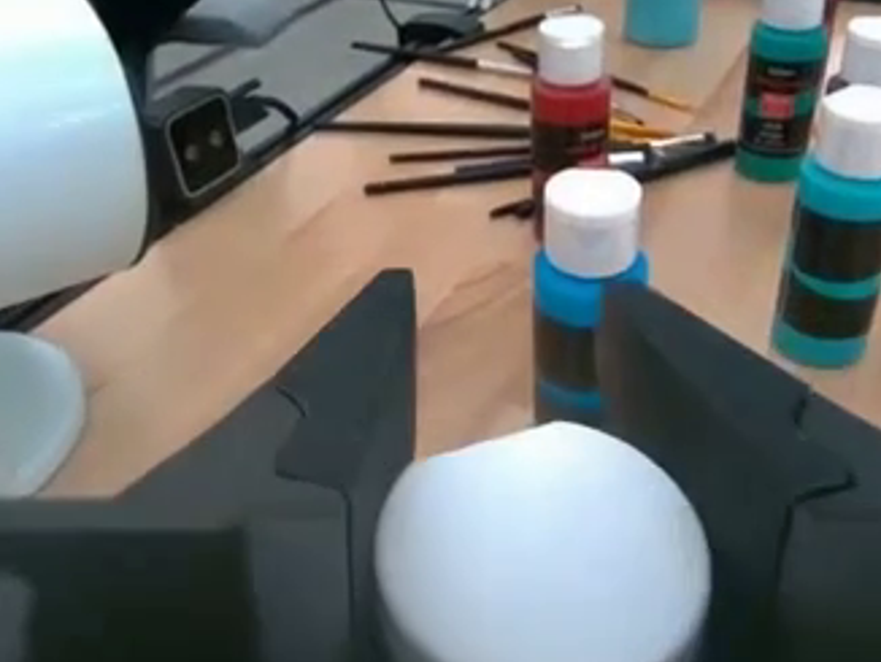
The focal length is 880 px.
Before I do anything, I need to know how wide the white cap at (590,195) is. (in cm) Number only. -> 2.6
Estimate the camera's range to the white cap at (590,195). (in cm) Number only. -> 24.9
